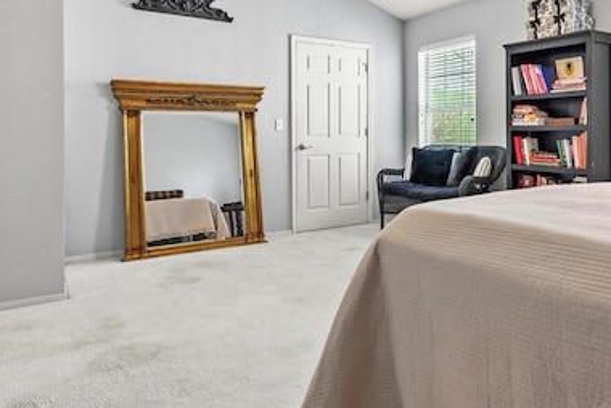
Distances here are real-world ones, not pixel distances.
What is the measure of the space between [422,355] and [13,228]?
8.99 feet

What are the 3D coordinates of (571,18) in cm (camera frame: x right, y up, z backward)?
(204, 142, -373)

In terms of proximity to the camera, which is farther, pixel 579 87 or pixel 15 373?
pixel 579 87

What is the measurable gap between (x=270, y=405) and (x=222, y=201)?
299cm

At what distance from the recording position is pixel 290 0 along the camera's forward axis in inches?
201

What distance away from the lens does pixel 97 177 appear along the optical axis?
4467mm

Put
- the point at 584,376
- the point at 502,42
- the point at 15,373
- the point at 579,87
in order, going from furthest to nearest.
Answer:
the point at 502,42
the point at 579,87
the point at 15,373
the point at 584,376

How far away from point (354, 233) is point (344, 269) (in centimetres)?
136

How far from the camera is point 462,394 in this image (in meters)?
1.22

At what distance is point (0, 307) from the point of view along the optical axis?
3.23m

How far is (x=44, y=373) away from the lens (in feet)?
7.80

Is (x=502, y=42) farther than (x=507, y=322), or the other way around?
(x=502, y=42)

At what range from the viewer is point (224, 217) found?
15.9ft

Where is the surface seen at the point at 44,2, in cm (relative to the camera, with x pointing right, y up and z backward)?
(-153, 120, -315)

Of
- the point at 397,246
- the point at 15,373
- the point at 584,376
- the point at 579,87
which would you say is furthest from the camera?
the point at 579,87

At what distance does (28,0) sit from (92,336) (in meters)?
1.95

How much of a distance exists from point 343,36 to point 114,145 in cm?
255

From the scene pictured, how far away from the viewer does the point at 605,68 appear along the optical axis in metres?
3.71

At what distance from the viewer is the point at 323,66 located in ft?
17.7

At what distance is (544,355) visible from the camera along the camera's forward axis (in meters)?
1.01

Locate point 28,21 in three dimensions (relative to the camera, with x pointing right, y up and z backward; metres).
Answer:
(-1.61, 1.07, -3.13)

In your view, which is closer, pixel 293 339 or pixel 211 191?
pixel 293 339

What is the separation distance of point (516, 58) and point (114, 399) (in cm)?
381
